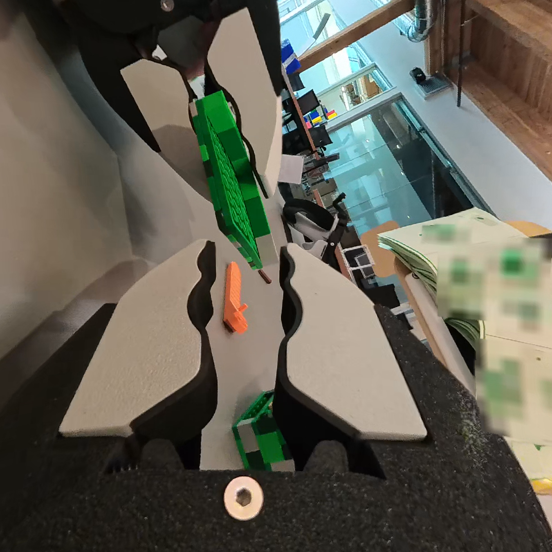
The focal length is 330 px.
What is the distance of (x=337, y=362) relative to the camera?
0.078 m

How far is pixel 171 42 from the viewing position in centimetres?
16.9

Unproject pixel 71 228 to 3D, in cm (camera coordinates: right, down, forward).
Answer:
(-8.6, -2.0, 13.0)

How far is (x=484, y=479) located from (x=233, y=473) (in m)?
0.043

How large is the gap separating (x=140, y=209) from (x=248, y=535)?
0.566 ft

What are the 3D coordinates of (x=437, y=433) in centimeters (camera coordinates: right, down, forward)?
(3.0, 3.0, 6.6)

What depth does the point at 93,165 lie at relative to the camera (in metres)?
0.157

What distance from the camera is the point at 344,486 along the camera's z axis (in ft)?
0.172

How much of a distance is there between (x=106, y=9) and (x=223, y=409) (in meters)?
0.208

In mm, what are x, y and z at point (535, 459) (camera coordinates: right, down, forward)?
(258, 186, 363)

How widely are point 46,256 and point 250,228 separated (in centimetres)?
9.5

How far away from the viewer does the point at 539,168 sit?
4092 millimetres

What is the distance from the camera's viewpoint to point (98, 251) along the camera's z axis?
0.139 meters

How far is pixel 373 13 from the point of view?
456.8 cm

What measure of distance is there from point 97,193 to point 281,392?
13.6 cm

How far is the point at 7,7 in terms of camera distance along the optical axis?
0.138 metres

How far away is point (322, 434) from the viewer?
0.069 metres
